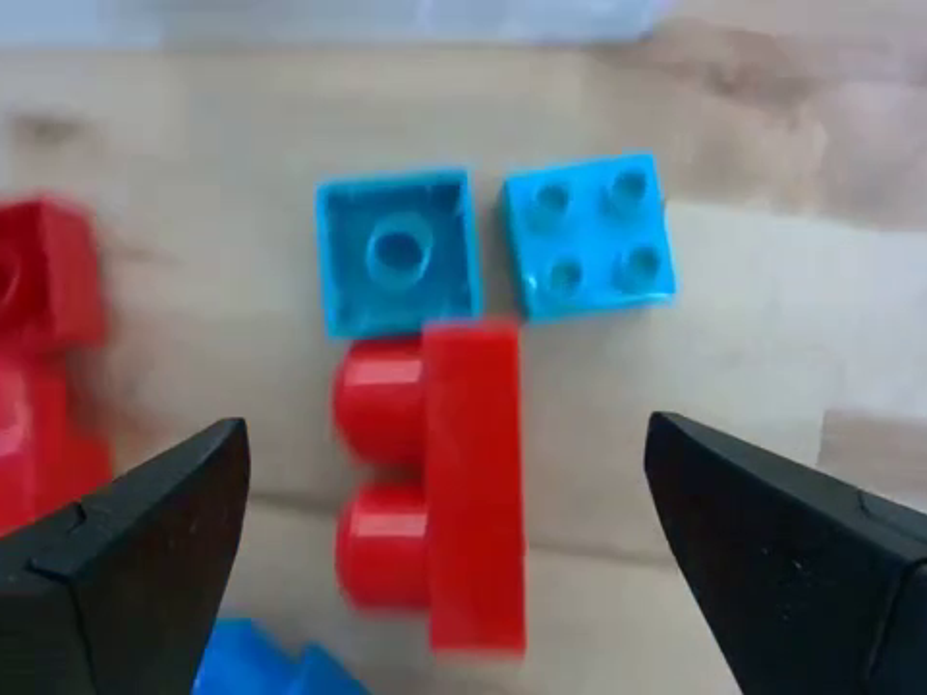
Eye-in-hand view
Operator: Which of the two gets the smaller horizontal pixel coordinate, the red studded plastic block @ (x=4, y=257) or the blue block @ (x=394, y=221)?
Robot: The red studded plastic block
Operator: Suppose the red studded plastic block @ (x=4, y=257) leans over sideways onto the blue block @ (x=394, y=221). Which side of the red studded plastic block @ (x=4, y=257) should be propped, right or left, camera's view?
Robot: Right
